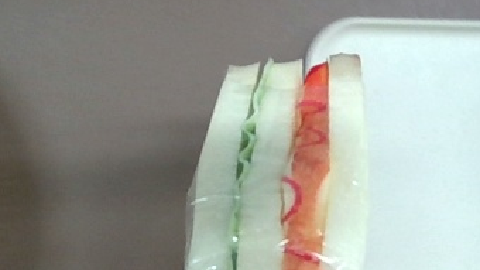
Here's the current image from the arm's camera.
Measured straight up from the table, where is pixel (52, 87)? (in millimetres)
0mm.
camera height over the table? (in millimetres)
382mm.
